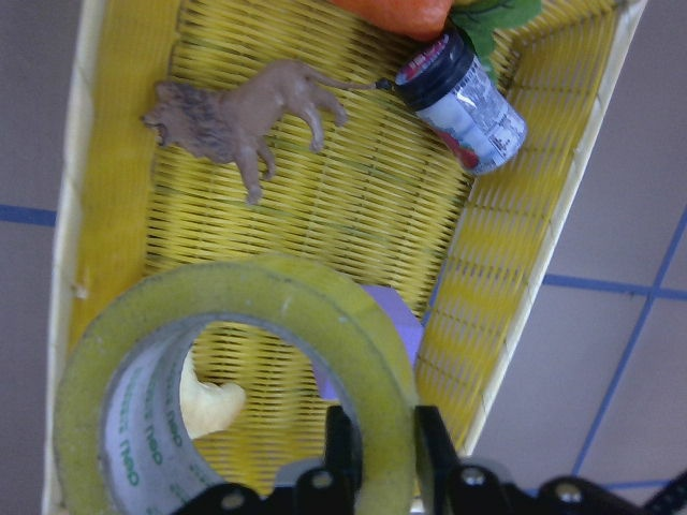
Which is at a greater distance from the camera, the surface at (x=126, y=214) or the surface at (x=668, y=17)? Reply in plain English.
Of the surface at (x=126, y=214) and the surface at (x=668, y=17), the one with the larger depth is the surface at (x=668, y=17).

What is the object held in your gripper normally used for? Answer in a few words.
Sticking or sealing things

How far off is the small jar located at (x=462, y=97) from whoever took this picture? Round it. Reply in plain English.
The image puts the small jar located at (x=462, y=97) at a depth of 12 inches.

Between the toy lion located at (x=247, y=119) and the surface at (x=76, y=188), which is further from where the shot was taken? Reply in plain English.
Of the surface at (x=76, y=188) and the toy lion located at (x=247, y=119), the one farther from the camera is the toy lion located at (x=247, y=119).

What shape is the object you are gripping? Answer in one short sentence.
It is shaped like a ring.

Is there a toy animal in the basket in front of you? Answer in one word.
Yes

